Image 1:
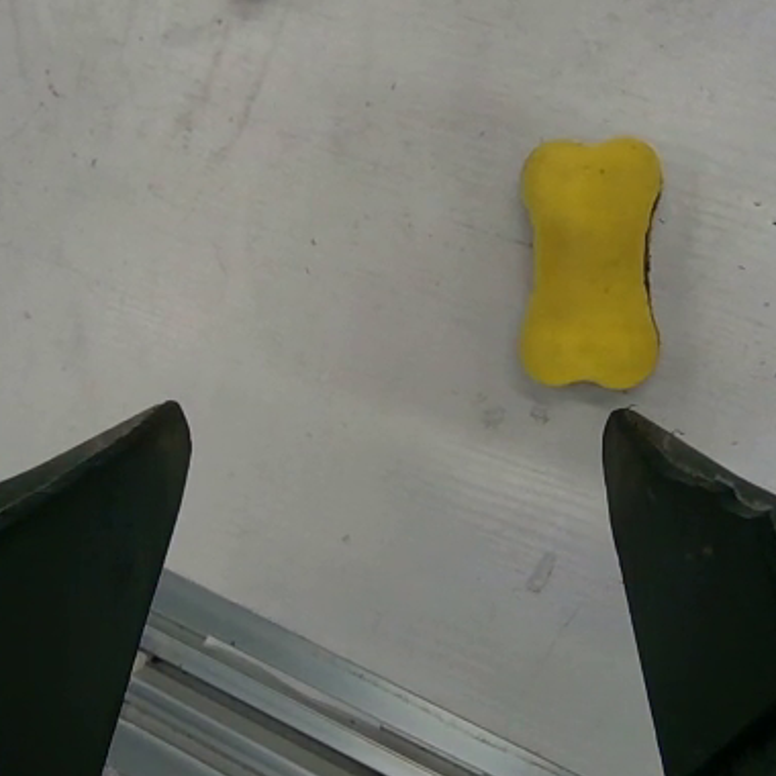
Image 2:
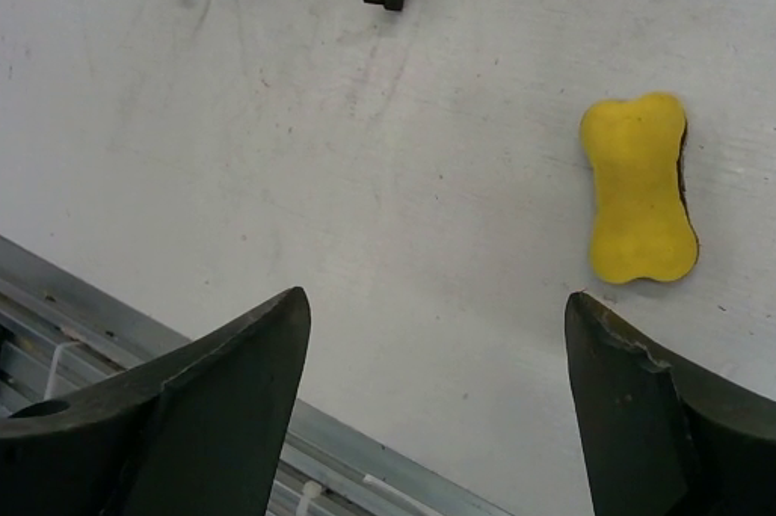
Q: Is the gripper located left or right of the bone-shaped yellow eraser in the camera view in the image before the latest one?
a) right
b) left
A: b
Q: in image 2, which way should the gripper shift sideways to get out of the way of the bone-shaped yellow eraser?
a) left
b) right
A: a
